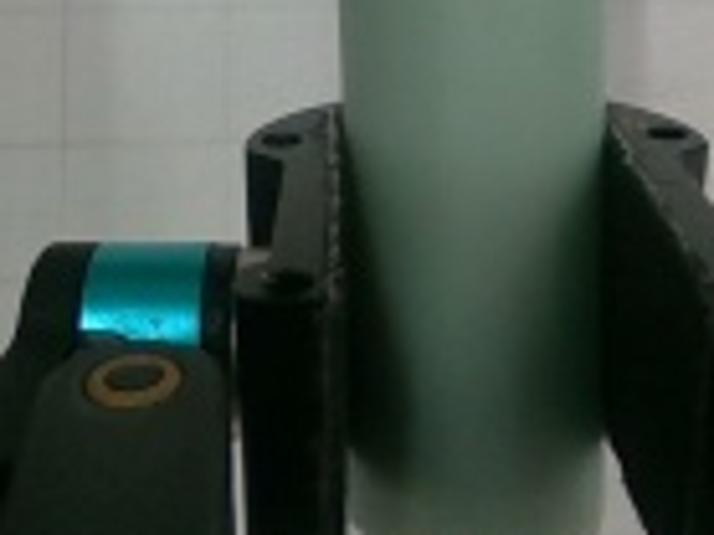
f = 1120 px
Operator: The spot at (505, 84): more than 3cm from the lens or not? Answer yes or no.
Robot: Yes
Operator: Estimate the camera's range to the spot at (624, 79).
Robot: 16.1cm
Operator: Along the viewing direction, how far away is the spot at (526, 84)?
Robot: 8.5cm
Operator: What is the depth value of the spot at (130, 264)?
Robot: 8.5cm
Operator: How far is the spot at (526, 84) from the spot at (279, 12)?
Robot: 8.3cm
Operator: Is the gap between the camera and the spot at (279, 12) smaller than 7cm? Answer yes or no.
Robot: No
